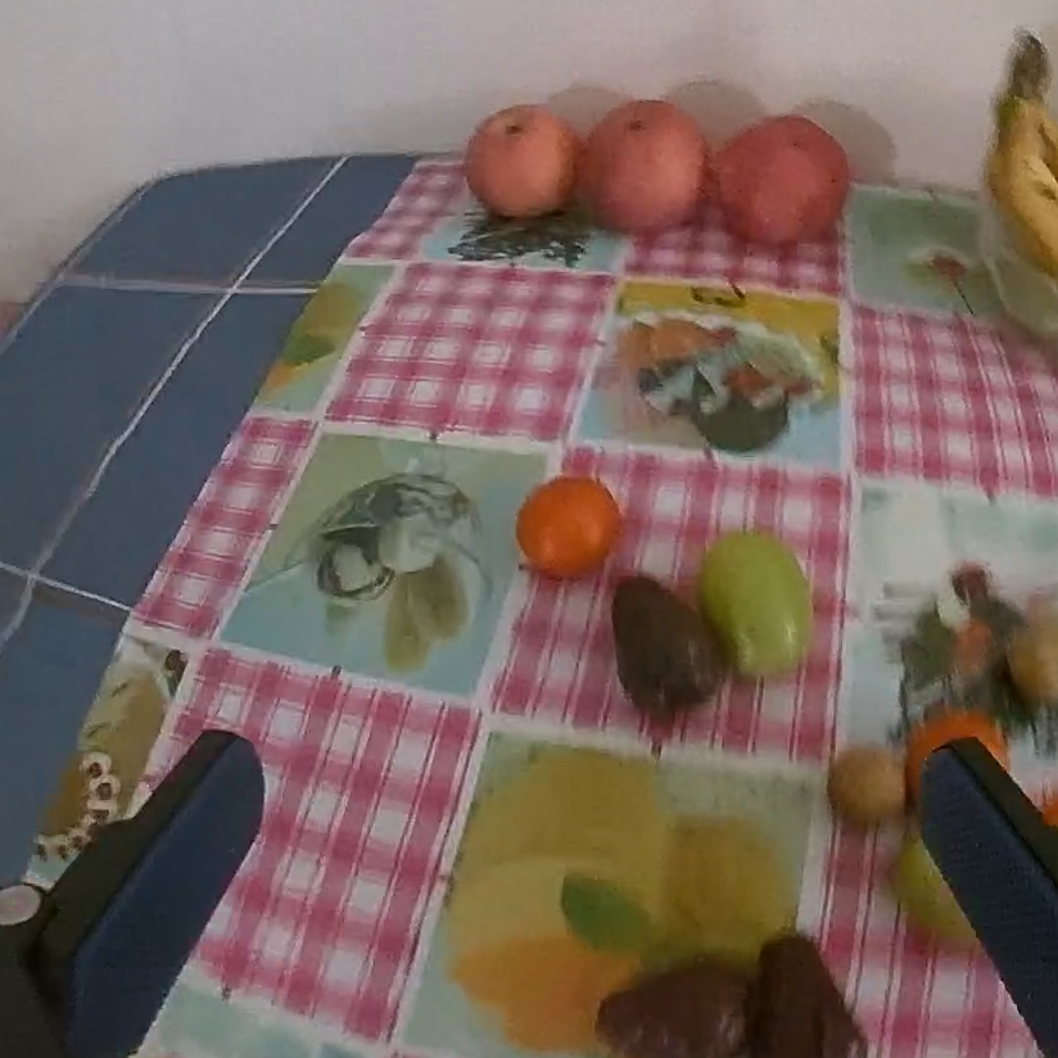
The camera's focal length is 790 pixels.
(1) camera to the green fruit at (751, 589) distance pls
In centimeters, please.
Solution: 26.0
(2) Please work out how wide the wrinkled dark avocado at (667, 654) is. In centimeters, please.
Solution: 3.2
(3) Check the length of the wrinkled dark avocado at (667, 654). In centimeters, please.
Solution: 4.9
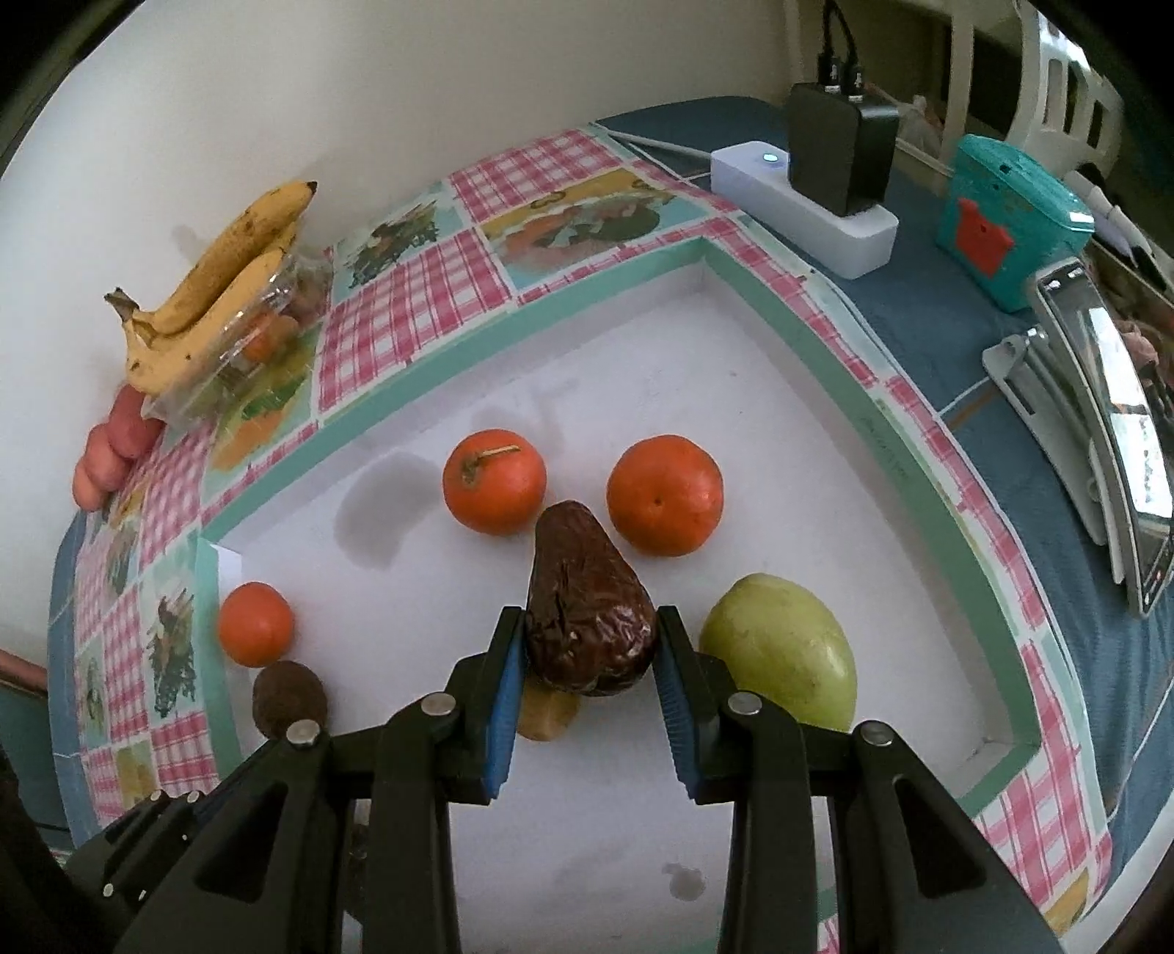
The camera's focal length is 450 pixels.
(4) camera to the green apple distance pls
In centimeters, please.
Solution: 9.5
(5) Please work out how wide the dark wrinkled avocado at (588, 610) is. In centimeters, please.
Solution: 3.0
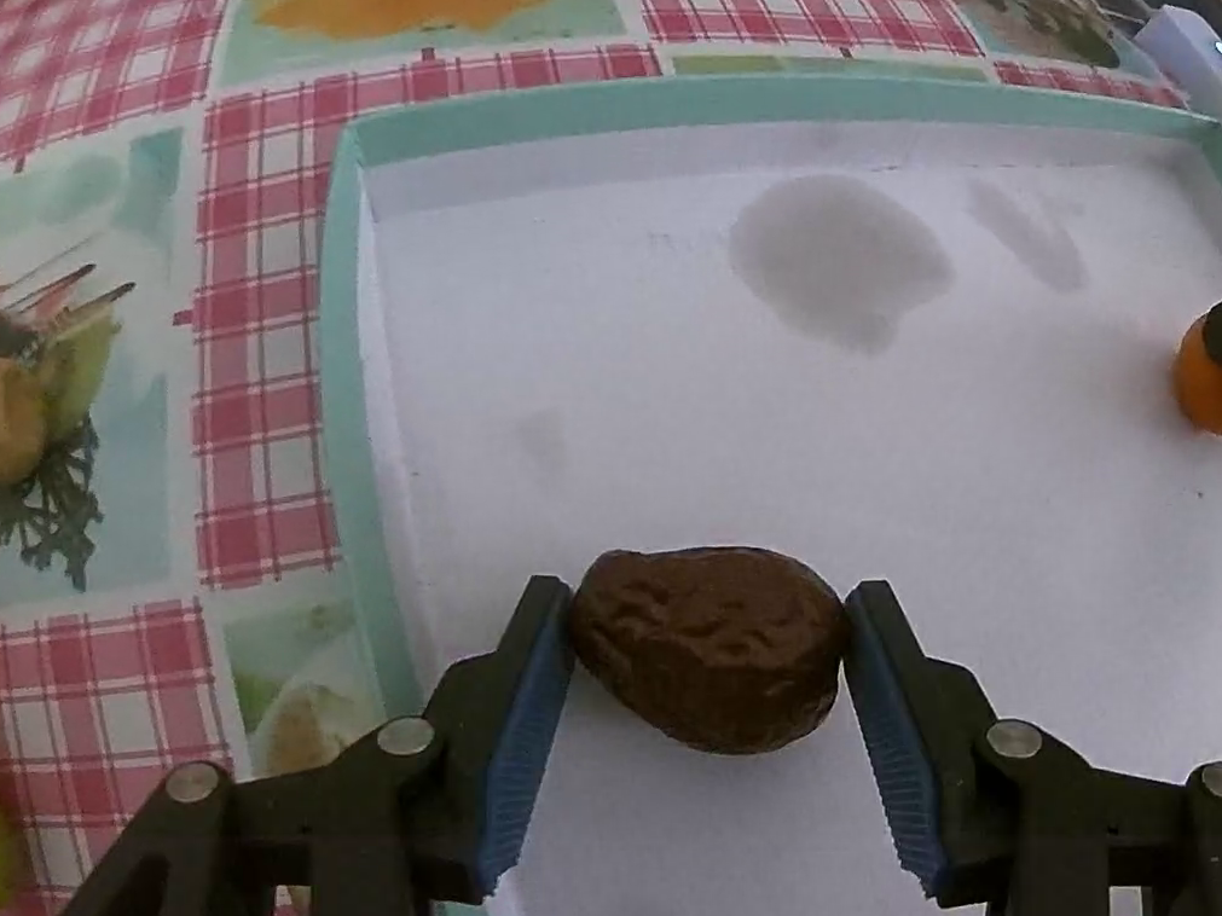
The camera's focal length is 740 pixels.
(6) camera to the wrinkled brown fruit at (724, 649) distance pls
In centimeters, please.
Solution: 10.3
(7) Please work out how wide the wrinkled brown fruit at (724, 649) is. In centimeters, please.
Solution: 4.1
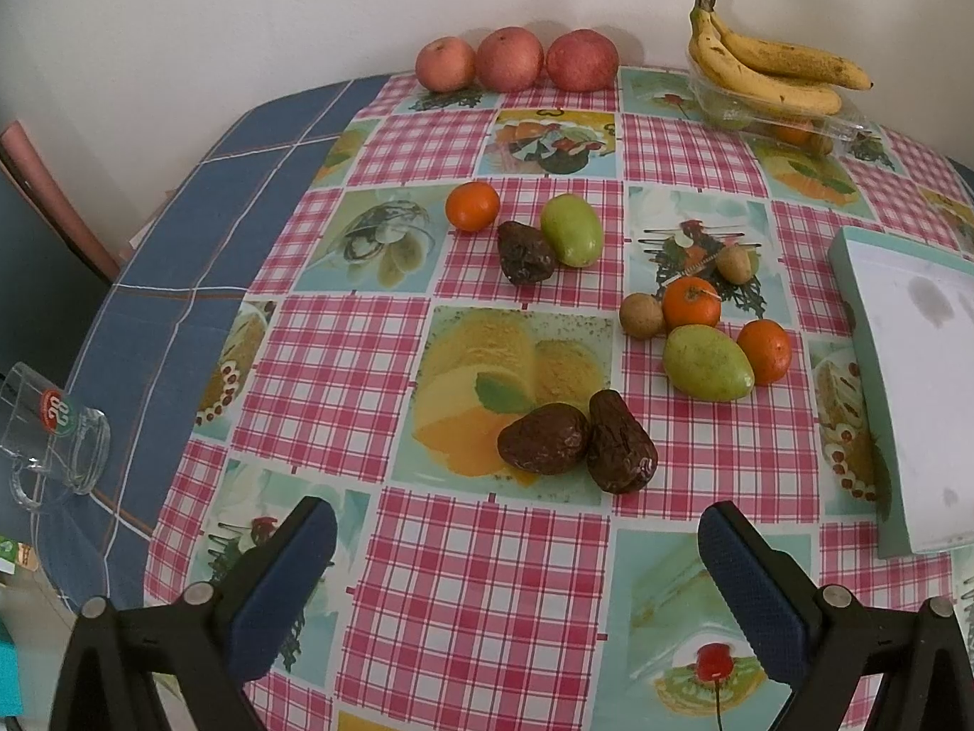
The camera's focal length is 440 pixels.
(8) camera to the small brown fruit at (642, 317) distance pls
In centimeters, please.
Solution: 23.6
